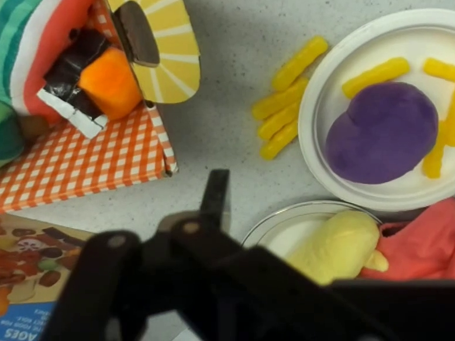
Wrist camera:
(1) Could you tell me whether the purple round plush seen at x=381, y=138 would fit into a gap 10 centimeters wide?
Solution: Yes
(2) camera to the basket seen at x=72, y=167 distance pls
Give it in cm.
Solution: ~28.7 centimeters
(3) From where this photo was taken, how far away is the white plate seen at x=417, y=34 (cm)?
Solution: ~32.6 centimeters
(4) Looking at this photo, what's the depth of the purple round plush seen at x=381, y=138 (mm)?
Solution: ~290 millimeters
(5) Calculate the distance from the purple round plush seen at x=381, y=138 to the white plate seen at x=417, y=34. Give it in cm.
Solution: ~9.4 centimeters
